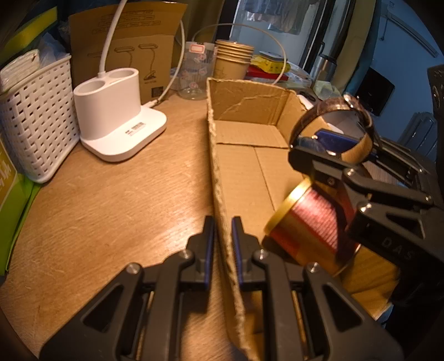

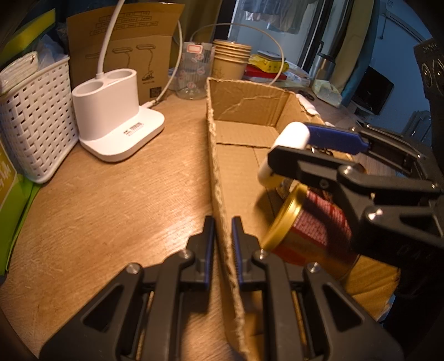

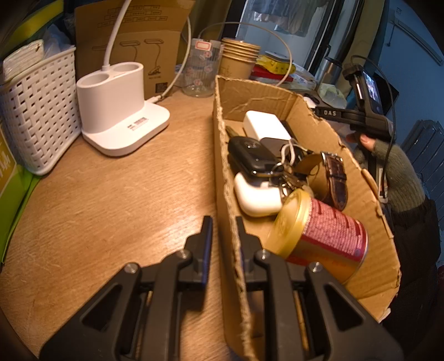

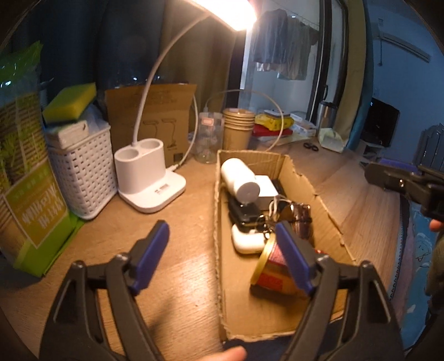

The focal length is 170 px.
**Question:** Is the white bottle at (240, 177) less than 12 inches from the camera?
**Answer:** Yes

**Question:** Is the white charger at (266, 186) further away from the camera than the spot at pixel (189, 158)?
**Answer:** No

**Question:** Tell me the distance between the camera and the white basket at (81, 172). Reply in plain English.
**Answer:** Roughly 6.5 inches.

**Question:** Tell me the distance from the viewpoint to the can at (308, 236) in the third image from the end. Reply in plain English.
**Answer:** Around 3.3 inches.

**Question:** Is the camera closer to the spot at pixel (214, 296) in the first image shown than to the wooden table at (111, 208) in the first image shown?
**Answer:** Yes

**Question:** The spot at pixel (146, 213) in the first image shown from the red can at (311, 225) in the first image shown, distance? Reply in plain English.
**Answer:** Best guess: 4.9 inches.

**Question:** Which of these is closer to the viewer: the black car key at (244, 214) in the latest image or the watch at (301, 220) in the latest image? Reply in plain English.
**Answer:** Going with the watch.

